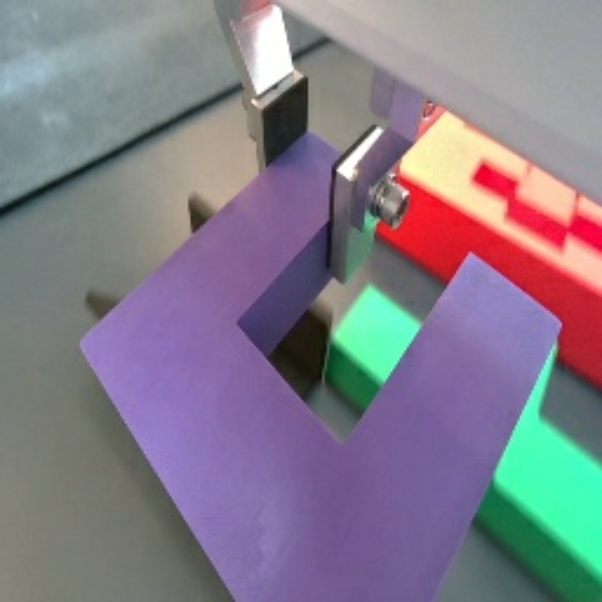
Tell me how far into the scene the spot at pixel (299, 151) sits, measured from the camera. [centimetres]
roughly 15.1 cm
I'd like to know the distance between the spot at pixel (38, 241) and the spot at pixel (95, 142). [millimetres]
roughly 93 mm
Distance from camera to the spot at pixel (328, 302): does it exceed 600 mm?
no
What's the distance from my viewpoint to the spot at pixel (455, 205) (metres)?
roughly 0.263 m
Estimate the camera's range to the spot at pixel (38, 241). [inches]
roughly 11.4 in
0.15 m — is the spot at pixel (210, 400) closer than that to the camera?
yes
